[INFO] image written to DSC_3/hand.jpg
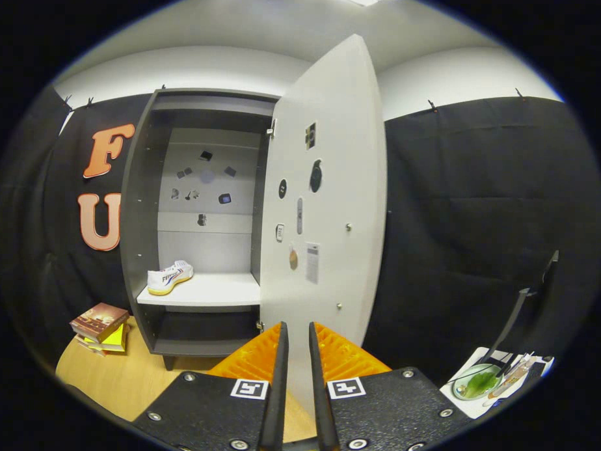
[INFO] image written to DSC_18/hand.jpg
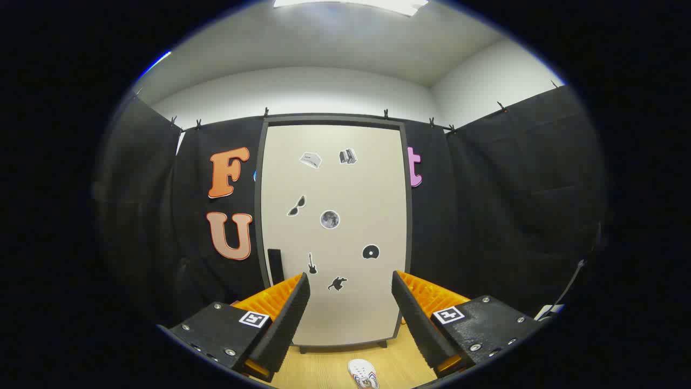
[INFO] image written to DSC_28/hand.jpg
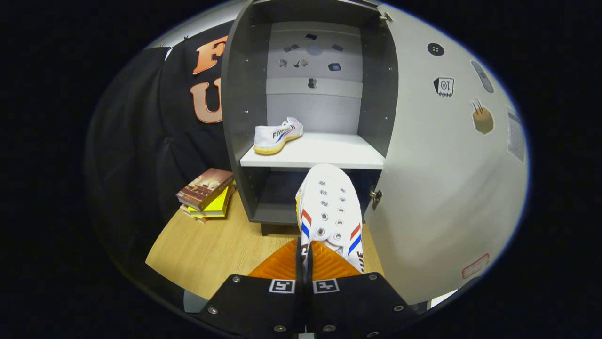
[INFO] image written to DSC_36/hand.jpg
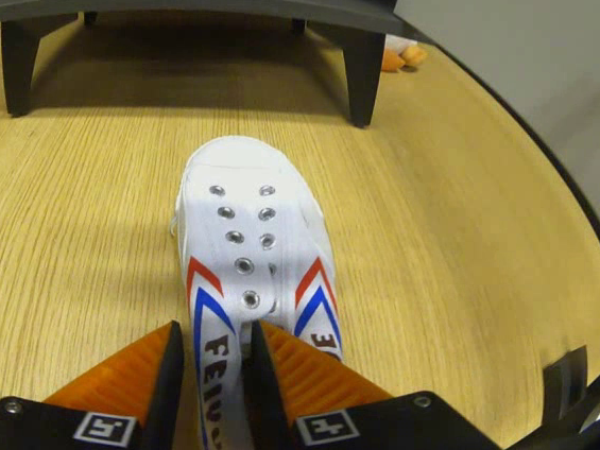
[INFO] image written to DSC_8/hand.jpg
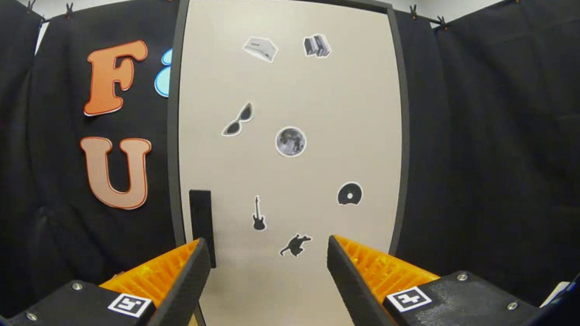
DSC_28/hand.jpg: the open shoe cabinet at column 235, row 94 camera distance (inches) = 9.5
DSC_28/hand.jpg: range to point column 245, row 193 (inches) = 13.7
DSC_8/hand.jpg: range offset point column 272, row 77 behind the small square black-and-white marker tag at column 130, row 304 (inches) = 10.5
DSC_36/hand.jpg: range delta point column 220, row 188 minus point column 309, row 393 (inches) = 2.6
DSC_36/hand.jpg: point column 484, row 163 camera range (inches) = 13.2
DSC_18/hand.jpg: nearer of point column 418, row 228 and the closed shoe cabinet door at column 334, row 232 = closed shoe cabinet door at column 334, row 232
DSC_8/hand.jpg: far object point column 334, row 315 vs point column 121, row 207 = point column 121, row 207
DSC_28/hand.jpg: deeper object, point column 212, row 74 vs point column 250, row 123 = point column 212, row 74
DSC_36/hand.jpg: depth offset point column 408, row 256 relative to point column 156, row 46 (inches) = -3.4
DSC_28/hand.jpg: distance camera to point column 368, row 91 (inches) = 15.2
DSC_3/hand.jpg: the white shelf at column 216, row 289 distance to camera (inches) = 20.1
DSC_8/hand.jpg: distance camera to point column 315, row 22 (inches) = 13.2
